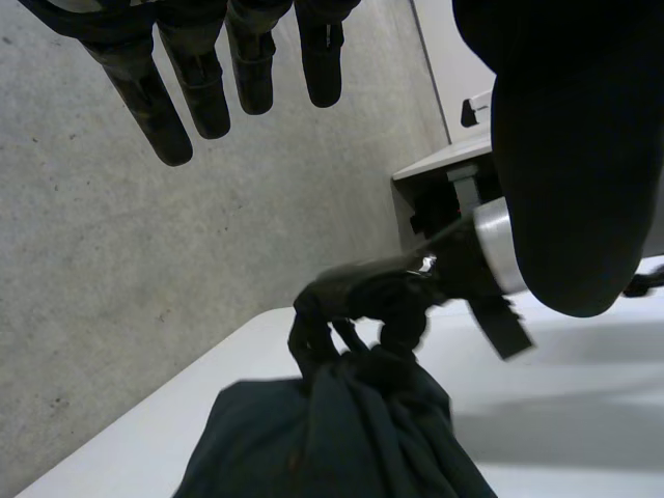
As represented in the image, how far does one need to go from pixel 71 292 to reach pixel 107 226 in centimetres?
12.4

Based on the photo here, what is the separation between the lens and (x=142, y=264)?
72.7 cm

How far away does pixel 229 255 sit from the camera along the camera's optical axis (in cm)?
90.3

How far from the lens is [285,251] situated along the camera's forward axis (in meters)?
1.067

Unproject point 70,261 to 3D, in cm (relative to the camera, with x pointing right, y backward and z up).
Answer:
(-40.7, -62.6, -1.5)

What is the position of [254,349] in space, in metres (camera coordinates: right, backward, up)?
(-0.140, -0.729, -0.173)

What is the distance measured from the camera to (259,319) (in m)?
0.894

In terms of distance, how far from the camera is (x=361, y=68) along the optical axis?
1.650 metres

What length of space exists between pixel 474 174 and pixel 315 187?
0.698m

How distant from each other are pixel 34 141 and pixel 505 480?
742 millimetres

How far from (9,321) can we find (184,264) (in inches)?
11.77

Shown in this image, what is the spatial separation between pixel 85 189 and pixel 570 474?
0.736m

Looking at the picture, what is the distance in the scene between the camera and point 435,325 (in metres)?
0.578

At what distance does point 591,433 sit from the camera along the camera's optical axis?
0.312 meters

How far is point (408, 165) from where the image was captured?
1919 millimetres

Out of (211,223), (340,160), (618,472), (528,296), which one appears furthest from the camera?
(340,160)

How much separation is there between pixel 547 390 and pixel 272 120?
0.961m

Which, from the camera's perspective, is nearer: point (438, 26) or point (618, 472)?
point (618, 472)

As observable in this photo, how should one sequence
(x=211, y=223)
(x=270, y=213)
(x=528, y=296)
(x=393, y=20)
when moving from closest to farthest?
(x=528, y=296)
(x=211, y=223)
(x=270, y=213)
(x=393, y=20)

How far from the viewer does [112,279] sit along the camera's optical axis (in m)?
0.676

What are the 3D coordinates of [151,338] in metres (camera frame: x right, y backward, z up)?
(-0.320, -0.718, -0.153)

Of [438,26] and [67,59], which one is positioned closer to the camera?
[67,59]

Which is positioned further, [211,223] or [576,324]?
[211,223]
